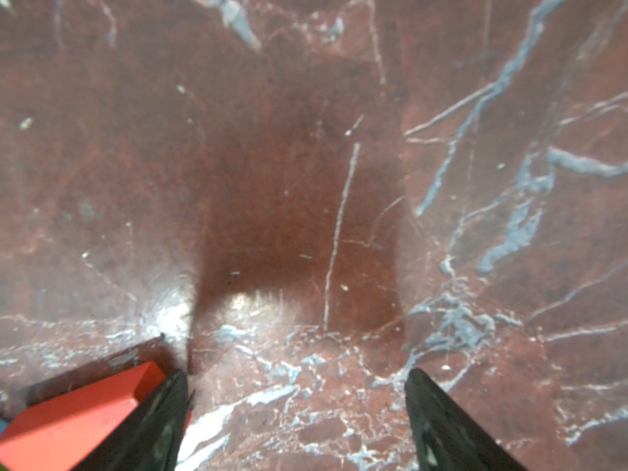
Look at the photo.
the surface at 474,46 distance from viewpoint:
2.7 inches
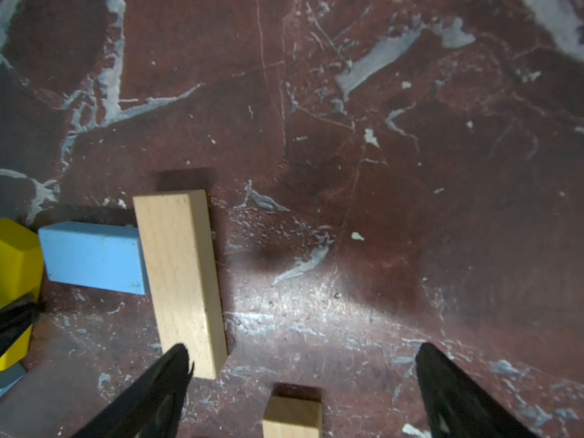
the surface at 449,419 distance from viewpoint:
3.1 inches
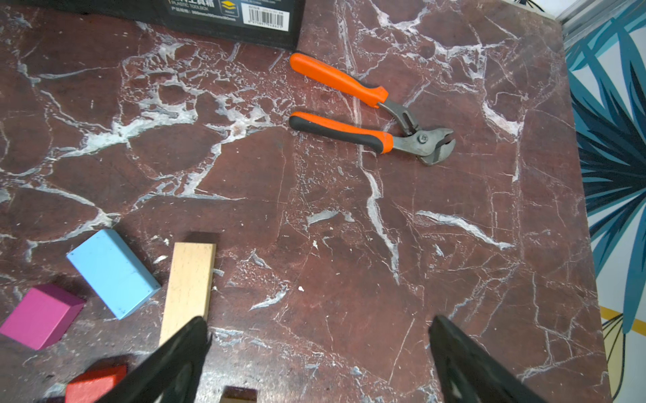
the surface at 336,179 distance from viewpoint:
9.4 inches
